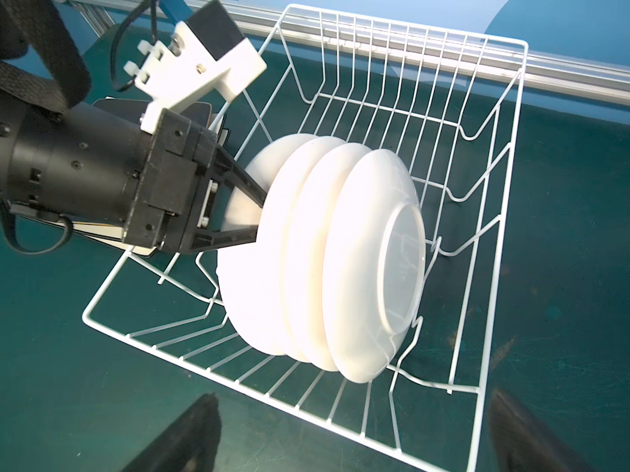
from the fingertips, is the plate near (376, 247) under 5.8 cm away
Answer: no
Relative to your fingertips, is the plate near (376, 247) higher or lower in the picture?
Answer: higher
